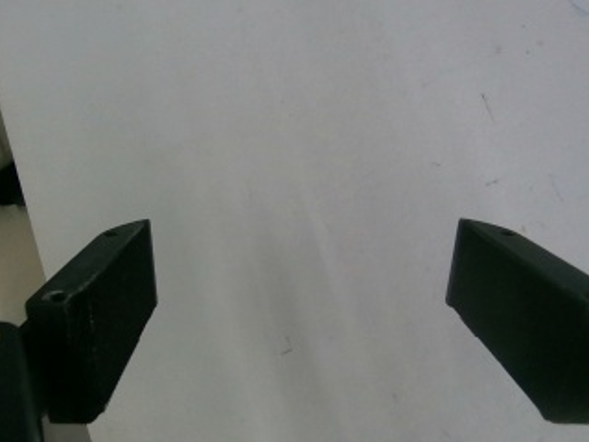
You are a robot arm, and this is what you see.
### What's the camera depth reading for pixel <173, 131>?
Roughly 20.2cm from the viewpoint.

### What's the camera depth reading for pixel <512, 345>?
Roughly 8.4cm from the viewpoint.

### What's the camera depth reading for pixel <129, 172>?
Roughly 19.8cm from the viewpoint.

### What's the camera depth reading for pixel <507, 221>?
Roughly 20.2cm from the viewpoint.

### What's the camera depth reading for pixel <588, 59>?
Roughly 21.6cm from the viewpoint.

